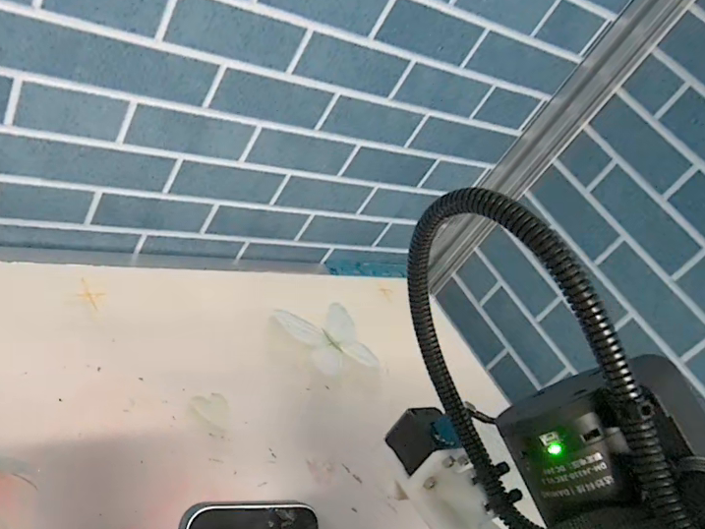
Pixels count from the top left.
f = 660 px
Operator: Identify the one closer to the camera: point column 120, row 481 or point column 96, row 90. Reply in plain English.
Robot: Should be point column 120, row 481.
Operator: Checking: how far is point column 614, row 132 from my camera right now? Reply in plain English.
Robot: 76.6 centimetres, roughly.
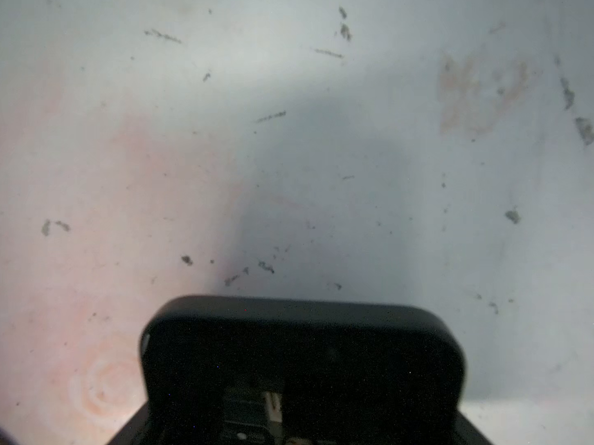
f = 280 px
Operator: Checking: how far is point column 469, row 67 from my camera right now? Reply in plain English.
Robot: 8.8 centimetres, roughly.
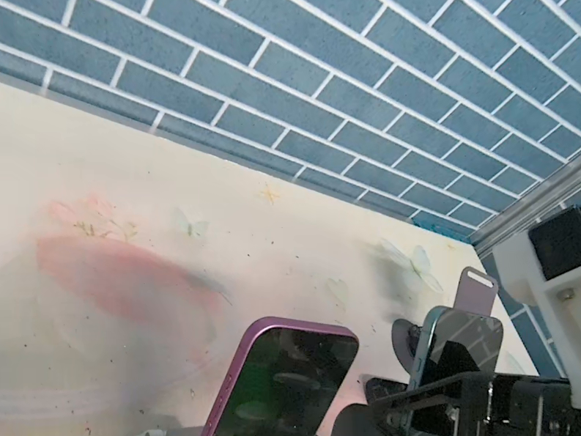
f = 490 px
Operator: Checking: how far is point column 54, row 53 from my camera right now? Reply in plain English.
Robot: 47.1 centimetres, roughly.
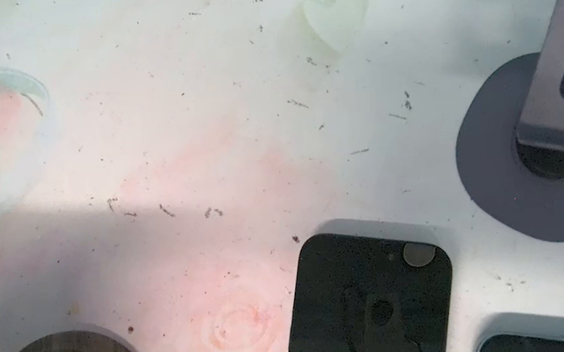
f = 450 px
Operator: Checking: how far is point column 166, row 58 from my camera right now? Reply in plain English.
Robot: 26.6 centimetres, roughly.
